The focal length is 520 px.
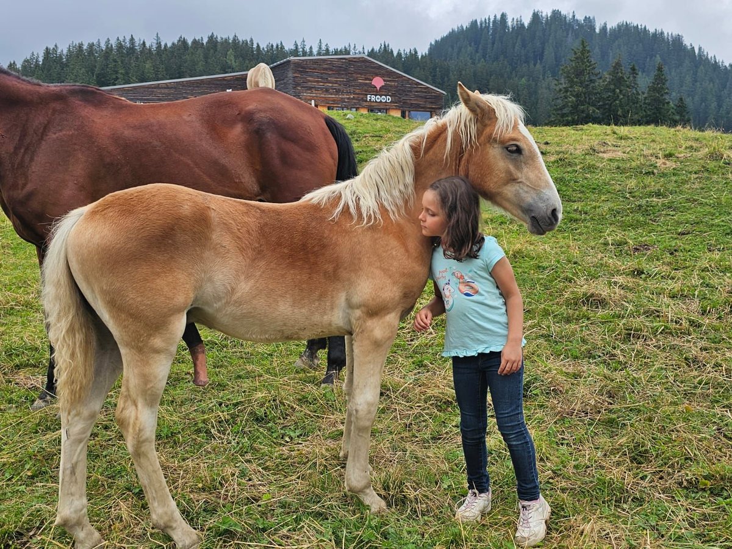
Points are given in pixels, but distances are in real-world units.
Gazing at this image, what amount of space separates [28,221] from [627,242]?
621cm

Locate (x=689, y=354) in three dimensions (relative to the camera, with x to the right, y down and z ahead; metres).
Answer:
(2.59, 0.64, 4.17)

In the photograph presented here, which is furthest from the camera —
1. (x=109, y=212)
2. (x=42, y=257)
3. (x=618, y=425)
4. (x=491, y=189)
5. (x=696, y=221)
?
(x=696, y=221)

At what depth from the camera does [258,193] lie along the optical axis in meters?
4.45

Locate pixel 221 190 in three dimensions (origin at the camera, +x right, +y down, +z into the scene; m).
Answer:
(-1.18, -0.69, 4.25)

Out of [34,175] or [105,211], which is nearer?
[105,211]

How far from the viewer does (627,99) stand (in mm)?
33062

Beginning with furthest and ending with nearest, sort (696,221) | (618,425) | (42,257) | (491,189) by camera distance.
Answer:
(696,221)
(42,257)
(618,425)
(491,189)

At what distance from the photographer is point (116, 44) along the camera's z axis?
5372 cm

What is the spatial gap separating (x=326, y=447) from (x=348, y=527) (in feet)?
2.38

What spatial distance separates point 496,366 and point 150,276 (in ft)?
5.48

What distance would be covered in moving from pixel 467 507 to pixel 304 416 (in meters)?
1.44

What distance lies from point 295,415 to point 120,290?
1866 millimetres

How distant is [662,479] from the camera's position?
9.82 ft

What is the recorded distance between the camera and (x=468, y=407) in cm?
268

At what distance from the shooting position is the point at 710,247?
233 inches

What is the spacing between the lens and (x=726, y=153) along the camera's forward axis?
8766 millimetres

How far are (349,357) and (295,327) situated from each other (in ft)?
1.90

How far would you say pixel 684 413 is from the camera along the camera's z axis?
3506mm

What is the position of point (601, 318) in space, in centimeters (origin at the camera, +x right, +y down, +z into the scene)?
(222, 42, 489)

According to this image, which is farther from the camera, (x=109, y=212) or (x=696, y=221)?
(x=696, y=221)

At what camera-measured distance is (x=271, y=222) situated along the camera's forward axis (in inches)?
102
